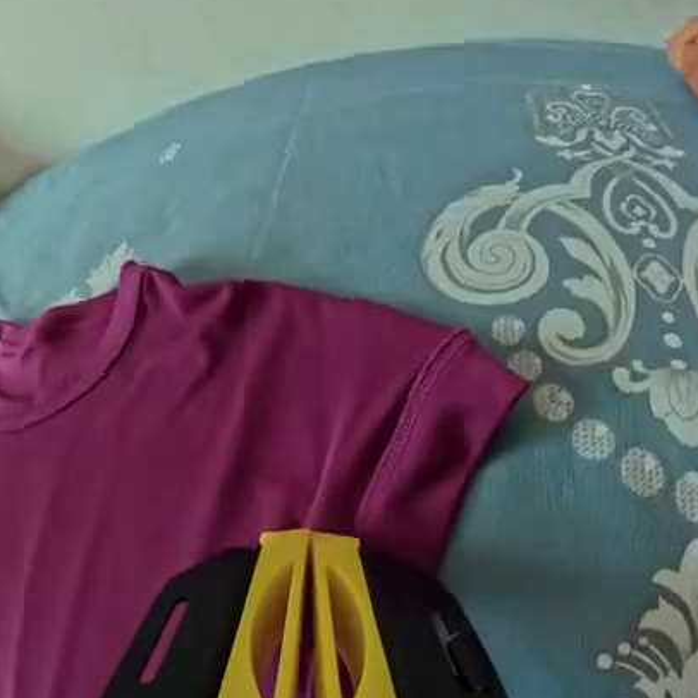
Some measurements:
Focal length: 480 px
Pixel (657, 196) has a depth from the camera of 24.5 centimeters.
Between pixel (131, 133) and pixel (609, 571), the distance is 60.8 centimeters.
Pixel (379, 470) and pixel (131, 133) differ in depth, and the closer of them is pixel (379, 470).
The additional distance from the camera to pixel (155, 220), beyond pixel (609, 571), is 23.4 centimeters.
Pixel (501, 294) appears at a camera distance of 22.5 centimeters.
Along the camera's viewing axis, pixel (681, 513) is 14.4 centimeters out.
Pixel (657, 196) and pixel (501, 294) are 12.0 centimeters apart.
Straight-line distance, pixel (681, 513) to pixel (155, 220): 38.2 centimeters.
